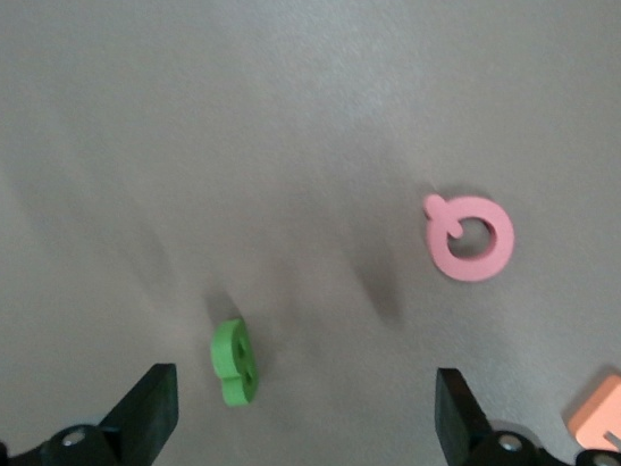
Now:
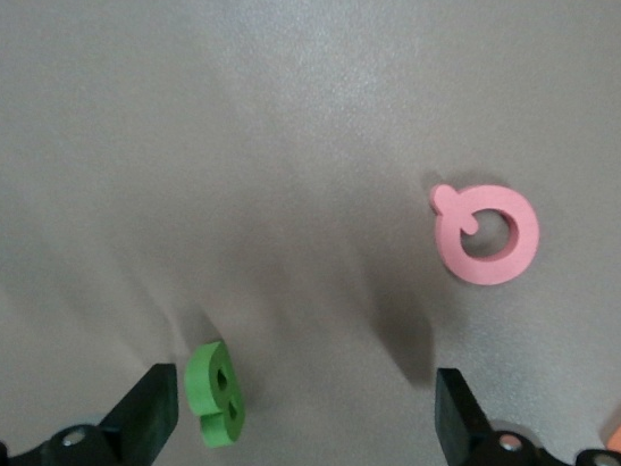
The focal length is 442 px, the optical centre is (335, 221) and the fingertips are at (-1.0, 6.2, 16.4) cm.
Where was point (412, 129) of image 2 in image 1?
[410, 145]
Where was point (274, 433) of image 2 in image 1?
[283, 398]
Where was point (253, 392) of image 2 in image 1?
[267, 362]
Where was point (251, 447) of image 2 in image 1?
[263, 410]
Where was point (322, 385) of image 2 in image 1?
[326, 361]
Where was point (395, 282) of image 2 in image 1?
[391, 275]
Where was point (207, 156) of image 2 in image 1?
[236, 162]
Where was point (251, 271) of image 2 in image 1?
[269, 260]
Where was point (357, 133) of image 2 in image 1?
[362, 146]
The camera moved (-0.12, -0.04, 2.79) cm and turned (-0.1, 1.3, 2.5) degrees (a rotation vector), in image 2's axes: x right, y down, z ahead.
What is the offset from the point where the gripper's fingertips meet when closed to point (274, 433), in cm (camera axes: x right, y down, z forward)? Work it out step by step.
Match in image 1: (283, 398)
Lens distortion: small
With the camera's turn undone = (283, 398) rotated by (0.1, -1.3, -2.5) degrees = (281, 400)
Disparity in y = 400 − 433 = -33 px
Pixels from centre = 400 − 221 = 179 px
Depth = (focal length × move down − pixels from centre × move ahead) / disparity = (442 × (-0.04) − 179 × 2.79) / (-33) = (-17.68 − 499.41) / (-33) = -517.09 / (-33) = 15.7 cm
Right of the camera = (x − centre x) × depth / focal length = (274 − 335) × 15.7 / 442 = -2.2 cm
Down from the camera = (y − centre y) × depth / focal length = (433 − 221) × 15.7 / 442 = 7.5 cm
From the fingertips = (right, down, depth) − fingertips = (-2.2, 7.5, 15.7) − (-1.0, 6.2, 16.4) = (-1.2, 1.3, -0.7) cm
Between the fingers? maybe
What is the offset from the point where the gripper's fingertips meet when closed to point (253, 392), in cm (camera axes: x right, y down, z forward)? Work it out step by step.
Match in image 1: (267, 362)
Lens distortion: small
With the camera's turn undone = (267, 362) rotated by (0.1, -1.3, -2.5) degrees = (263, 365)
Disparity in y = 365 − 392 = -27 px
Pixels from centre = 365 − 221 = 144 px
Depth = (focal length × move down − pixels from centre × move ahead) / disparity = (442 × (-0.04) − 144 × 2.79) / (-27) = (-17.68 − 401.76) / (-27) = -419.44 / (-27) = 15.5 cm
Right of the camera = (x − centre x) × depth / focal length = (253 − 335) × 15.5 / 442 = -2.9 cm
Down from the camera = (y − centre y) × depth / focal length = (392 − 221) × 15.5 / 442 = 6.0 cm
From the fingertips = (right, down, depth) − fingertips = (-2.9, 6.0, 15.5) − (-1.0, 6.2, 16.4) = (-1.9, -0.2, -0.9) cm
Between the fingers? yes
